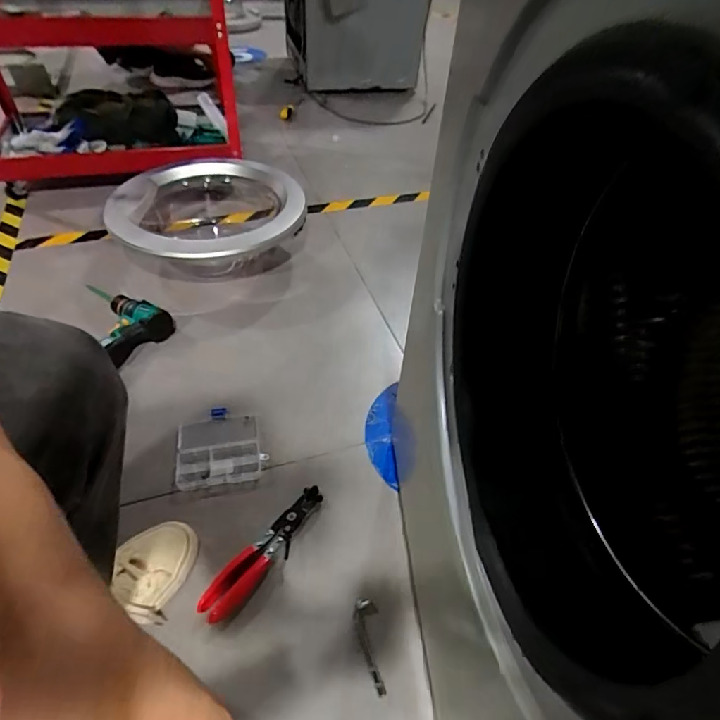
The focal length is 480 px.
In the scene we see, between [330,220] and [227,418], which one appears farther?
[330,220]

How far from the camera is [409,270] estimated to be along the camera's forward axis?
3.613 feet

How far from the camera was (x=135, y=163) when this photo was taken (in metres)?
1.260

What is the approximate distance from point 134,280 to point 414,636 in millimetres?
886

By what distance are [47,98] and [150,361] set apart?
1460mm

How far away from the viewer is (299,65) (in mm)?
1858

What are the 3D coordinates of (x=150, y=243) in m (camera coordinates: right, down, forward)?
(-0.409, -0.228, 0.930)

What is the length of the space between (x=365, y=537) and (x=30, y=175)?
1.277 metres

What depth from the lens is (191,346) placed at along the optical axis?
94.1cm

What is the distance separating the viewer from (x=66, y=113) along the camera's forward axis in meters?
1.342

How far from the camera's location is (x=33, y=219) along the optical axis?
1200 mm

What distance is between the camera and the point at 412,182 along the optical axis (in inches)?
52.59

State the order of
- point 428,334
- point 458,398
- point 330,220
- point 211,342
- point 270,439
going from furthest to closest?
1. point 330,220
2. point 211,342
3. point 270,439
4. point 428,334
5. point 458,398

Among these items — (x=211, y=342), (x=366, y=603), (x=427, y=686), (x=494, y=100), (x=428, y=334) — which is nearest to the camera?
(x=494, y=100)

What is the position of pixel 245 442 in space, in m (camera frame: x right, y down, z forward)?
(-0.187, 0.135, 0.776)

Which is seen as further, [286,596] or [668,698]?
[286,596]

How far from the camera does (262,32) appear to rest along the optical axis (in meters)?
2.068

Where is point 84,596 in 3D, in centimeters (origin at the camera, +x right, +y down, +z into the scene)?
(-10.7, 9.2, 18.4)

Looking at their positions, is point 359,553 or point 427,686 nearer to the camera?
point 427,686

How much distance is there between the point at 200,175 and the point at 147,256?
23.4cm

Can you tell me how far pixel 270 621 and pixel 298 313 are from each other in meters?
0.583

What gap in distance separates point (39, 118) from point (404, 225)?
1107 millimetres

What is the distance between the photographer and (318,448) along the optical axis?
30.97 inches
